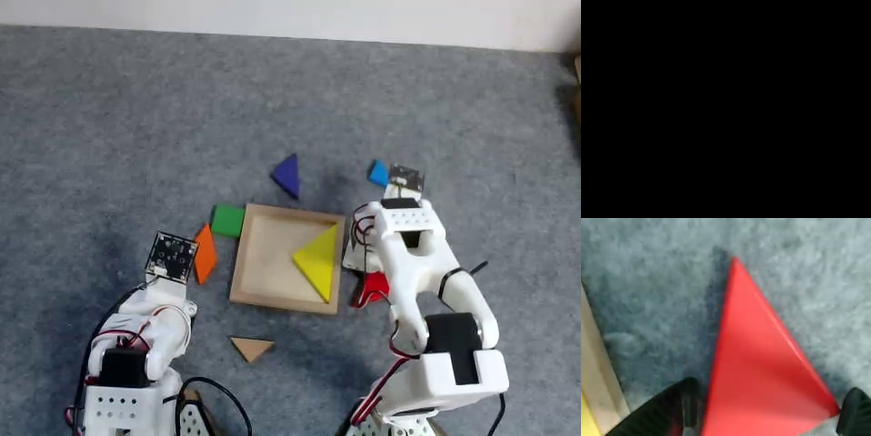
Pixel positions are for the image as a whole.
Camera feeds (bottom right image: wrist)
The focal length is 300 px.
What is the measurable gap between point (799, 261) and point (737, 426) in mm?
63

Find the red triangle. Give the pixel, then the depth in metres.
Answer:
(762, 384), 0.106 metres

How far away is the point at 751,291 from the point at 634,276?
0.125ft

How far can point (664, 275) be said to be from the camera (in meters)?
0.10

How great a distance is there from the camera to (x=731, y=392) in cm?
10.7

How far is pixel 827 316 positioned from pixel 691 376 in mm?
53

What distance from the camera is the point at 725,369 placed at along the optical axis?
0.340ft

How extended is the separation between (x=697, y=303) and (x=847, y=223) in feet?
0.17

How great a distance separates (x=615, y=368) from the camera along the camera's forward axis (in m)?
0.11

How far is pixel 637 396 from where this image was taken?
117mm

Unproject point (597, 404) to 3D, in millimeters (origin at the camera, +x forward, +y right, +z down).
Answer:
(108, -46, 28)

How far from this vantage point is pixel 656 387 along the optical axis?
0.12 m

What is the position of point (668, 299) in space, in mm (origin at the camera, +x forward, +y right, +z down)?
(101, -19, -9)

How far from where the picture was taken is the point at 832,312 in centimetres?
10.4

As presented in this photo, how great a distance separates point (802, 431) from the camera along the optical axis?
115 millimetres

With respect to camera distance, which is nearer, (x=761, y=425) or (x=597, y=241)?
(x=597, y=241)
